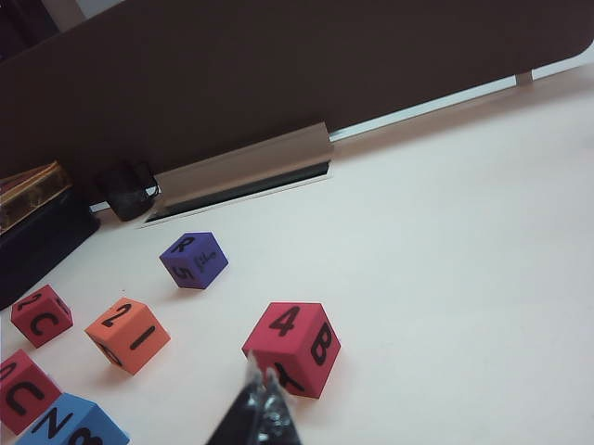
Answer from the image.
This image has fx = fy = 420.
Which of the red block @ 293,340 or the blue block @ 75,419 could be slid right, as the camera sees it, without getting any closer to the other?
the red block
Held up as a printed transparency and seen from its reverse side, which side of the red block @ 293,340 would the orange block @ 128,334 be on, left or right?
right
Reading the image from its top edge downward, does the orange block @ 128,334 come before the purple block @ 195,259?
no
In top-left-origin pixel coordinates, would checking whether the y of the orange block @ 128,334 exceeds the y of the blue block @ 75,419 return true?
no
